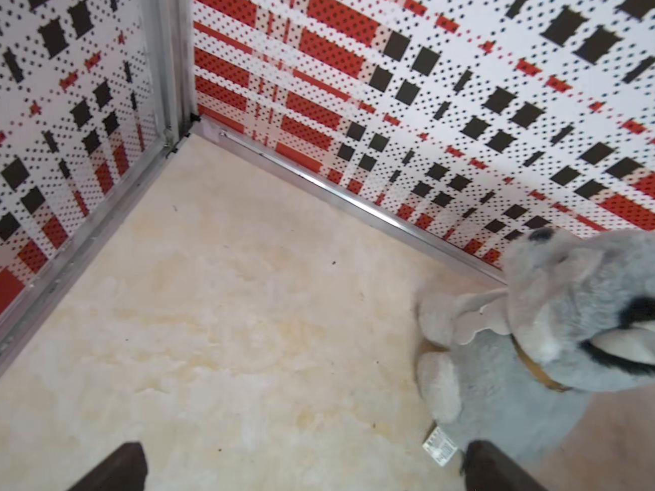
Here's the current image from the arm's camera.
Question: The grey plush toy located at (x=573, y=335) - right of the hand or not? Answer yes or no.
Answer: yes

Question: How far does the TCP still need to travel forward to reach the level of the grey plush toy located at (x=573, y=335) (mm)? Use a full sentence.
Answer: Moving straight along its axis, the tool tip reaches the level of the grey plush toy located at (x=573, y=335) after 114 millimeters.

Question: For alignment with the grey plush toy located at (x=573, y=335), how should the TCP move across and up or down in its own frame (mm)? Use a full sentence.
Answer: Aligning the claw with the grey plush toy located at (x=573, y=335) in the gripper's frame takes 174 millimeters to the right and 47 millimeters down.

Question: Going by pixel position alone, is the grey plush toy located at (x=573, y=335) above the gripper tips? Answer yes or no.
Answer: Yes.

